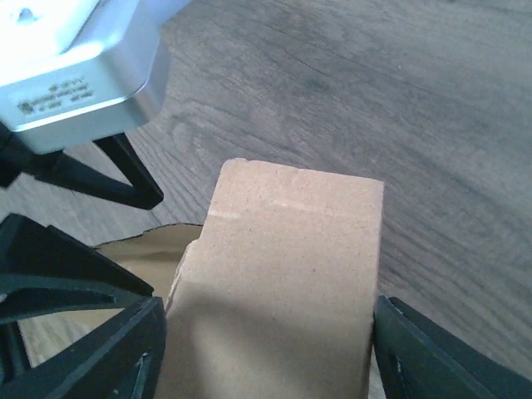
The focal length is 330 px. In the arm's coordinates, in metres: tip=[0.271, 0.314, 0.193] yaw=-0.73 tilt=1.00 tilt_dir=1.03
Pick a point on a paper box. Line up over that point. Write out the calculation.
Paper box: at (272, 284)
Going straight down, the gripper lands at: (273, 318)
Offset right in the image ≈ 0.000 m
Offset up in the image ≈ 0.011 m
Image right, in the arm's axes = (cos(yaw), sin(yaw)) = (cos(-0.73), sin(-0.73)) = (0.745, -0.667)
Image up, in the arm's axes = (-sin(yaw), cos(yaw)) = (0.667, 0.745)
Move = offset right × image right + offset up × image up = 0.000 × (0.745, -0.667) + 0.011 × (0.667, 0.745) = (0.007, 0.008) m
Goal = tip + move = (0.271, 0.314) + (0.007, 0.008) = (0.278, 0.322) m
Length of the move = √(0.007² + 0.008²) = 0.011 m
Already lined up (within 0.02 m)? 0.011 < 0.02, so yes
